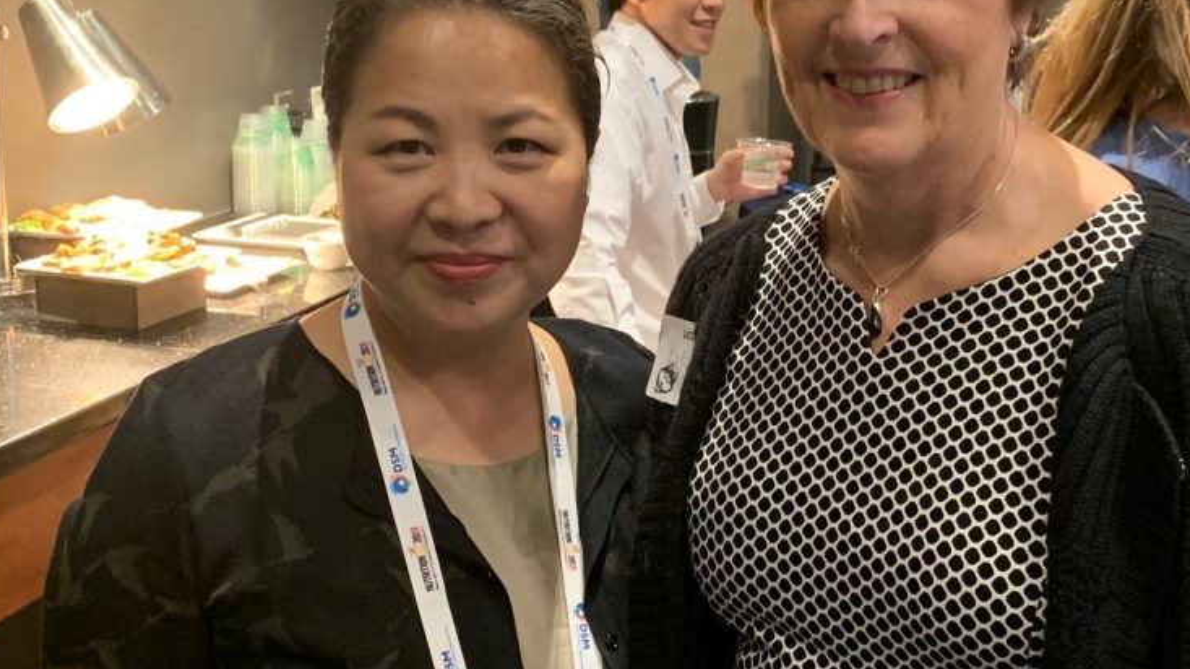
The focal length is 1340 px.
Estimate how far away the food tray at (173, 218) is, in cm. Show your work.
Edge pixels: (10, 247), (206, 217)
Actual size ≈ 37.7 cm
Size in pixels = √((206 - 10)² + (247 - 217)²) = 198 px
Depth = focal length × actual size / size in pixels = 1340 × 37.7 / 198 = 255.1 cm
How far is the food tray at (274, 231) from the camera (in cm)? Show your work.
Edge pixels: (192, 233), (339, 233)
Actual size ≈ 33.5 cm
Size in pixels = 339 - 192 = 147 px
Depth = focal length × actual size / size in pixels = 1340 × 33.5 / 147 = 305.4 cm
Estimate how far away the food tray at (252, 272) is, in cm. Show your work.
Edge pixels: (205, 260), (304, 264)
Actual size ≈ 19.3 cm
Size in pixels = √((304 - 205)² + (264 - 260)²) = 99 px
Depth = focal length × actual size / size in pixels = 1340 × 19.3 / 99 = 261.2 cm
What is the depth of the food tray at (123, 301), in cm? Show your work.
Edge pixels: (31, 294), (206, 300)
Actual size ≈ 29.7 cm
Size in pixels = √((206 - 31)² + (300 - 294)²) = 175 px
Depth = focal length × actual size / size in pixels = 1340 × 29.7 / 175 = 227.4 cm
